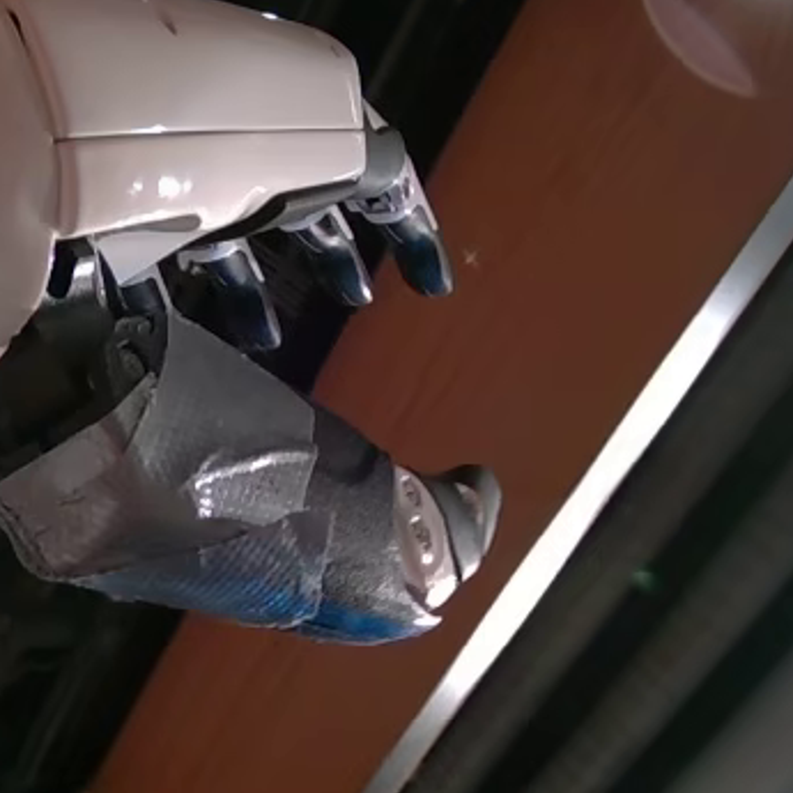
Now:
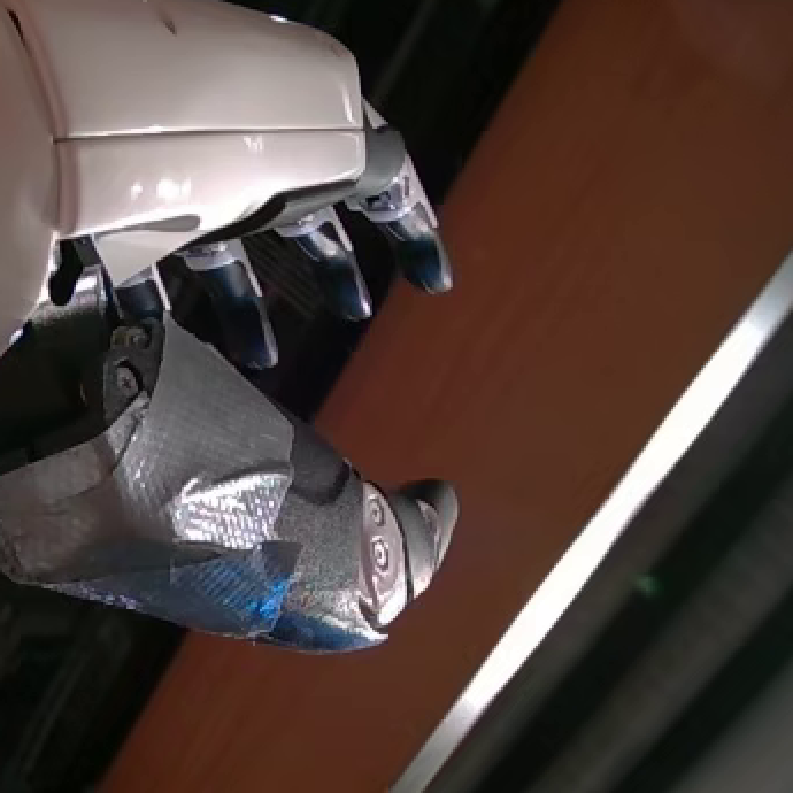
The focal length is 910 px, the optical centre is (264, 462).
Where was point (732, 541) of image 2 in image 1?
[726, 535]
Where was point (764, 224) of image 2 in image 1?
[722, 214]
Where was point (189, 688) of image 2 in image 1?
[176, 688]
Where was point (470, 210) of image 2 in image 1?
[439, 207]
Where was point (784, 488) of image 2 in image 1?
[777, 481]
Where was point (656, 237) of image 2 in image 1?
[619, 230]
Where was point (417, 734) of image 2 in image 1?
[396, 728]
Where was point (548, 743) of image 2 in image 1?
[547, 741]
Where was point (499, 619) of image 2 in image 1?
[475, 610]
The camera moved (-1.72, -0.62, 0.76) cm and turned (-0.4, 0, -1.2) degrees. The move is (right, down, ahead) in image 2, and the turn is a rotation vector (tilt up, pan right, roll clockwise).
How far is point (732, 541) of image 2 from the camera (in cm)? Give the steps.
Same point in image 1: (726, 535)
Lens distortion: small
With the camera's turn undone = (726, 535) rotated by (0.4, 0, 1.2) degrees = (724, 538)
Parallax in x = 724 - 732 = -8 px, too small to triangulate
Depth ≈ 260.1 cm
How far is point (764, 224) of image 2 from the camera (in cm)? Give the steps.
Same point in image 1: (722, 214)
Lens distortion: small
With the camera's turn undone = (722, 214) rotated by (0.4, 0, 1.2) degrees = (728, 217)
Parallax in x = 728 - 764 = -36 px
Pixels from centre = 728 - 264 = 464 px
Depth = (focal length × move right - pixels from centre × move ahead) / parallax = (910 × (-1.72) - 464 × 0.76) / (-36) = (-1565.2 - 352.64) / (-36) = -1917.84 / (-36) = 53.3 cm
